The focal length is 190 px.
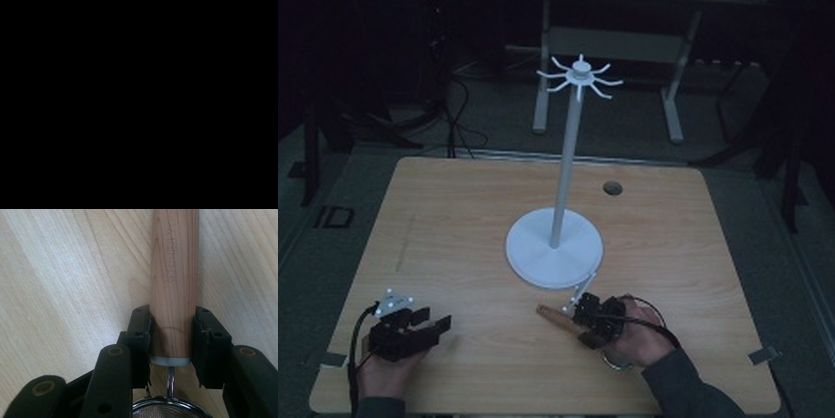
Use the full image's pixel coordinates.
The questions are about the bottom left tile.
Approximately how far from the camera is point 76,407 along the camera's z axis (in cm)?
6.5

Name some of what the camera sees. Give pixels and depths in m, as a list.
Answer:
- wooden handle [175,274]: 0.082 m

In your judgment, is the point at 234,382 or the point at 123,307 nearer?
the point at 234,382

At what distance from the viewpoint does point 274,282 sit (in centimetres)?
10.6

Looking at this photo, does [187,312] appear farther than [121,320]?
No

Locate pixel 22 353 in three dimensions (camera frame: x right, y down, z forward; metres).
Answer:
(-0.070, 0.024, 0.117)

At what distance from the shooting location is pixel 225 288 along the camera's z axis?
0.354 ft

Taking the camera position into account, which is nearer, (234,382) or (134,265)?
(234,382)

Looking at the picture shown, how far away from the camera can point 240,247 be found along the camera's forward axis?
10.6 cm

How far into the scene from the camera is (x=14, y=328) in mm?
116

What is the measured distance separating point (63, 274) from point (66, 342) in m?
0.040

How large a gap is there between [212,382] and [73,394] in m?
0.054

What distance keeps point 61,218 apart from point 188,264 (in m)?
0.079

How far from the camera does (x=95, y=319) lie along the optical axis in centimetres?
11.3

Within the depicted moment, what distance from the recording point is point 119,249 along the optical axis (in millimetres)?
110

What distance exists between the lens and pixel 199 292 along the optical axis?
0.109m

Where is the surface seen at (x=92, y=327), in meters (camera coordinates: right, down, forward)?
(-0.027, 0.008, 0.114)
